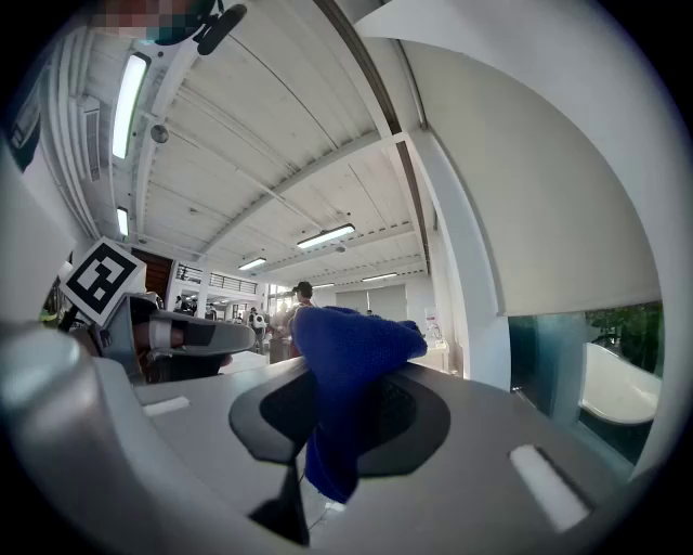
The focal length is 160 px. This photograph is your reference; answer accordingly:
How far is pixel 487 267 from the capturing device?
63.6cm

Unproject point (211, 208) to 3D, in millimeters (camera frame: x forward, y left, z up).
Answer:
(2167, 2229, 1117)

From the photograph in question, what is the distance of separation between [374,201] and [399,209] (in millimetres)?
490

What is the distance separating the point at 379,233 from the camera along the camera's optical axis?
318.5cm

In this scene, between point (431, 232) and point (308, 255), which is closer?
point (431, 232)

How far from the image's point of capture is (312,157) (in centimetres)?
162.0

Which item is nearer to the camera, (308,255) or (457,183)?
(457,183)

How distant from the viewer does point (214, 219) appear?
8.058ft

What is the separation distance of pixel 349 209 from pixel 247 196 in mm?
1581

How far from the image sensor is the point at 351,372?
0.249ft

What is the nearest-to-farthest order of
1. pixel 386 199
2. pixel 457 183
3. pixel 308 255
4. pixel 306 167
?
pixel 457 183 < pixel 306 167 < pixel 386 199 < pixel 308 255

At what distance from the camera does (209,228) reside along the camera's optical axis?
2.666 m

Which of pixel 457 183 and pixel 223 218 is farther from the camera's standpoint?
pixel 223 218

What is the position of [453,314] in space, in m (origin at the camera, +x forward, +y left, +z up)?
(2.049, -1.515, -0.552)

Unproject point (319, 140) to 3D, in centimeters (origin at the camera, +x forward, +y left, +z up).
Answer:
(141.9, 27.1, 141.5)

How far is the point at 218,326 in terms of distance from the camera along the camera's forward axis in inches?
4.81

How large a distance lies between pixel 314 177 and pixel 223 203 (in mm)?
1642

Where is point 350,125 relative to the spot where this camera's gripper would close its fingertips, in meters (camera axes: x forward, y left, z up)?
(1.162, -0.050, 1.523)

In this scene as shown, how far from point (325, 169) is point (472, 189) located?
1454mm

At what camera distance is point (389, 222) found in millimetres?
2919

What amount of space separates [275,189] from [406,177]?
1682 mm

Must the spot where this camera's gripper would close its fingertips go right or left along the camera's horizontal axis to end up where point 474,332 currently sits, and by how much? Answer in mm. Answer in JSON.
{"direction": "right", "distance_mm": 597}

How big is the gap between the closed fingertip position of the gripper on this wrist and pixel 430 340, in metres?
2.566

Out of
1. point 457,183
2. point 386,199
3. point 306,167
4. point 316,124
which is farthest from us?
point 386,199

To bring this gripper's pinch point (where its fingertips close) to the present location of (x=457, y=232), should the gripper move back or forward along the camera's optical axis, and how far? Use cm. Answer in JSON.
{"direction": "forward", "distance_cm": 64.0}

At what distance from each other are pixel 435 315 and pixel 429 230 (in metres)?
1.699

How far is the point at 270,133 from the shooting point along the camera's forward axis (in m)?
1.270
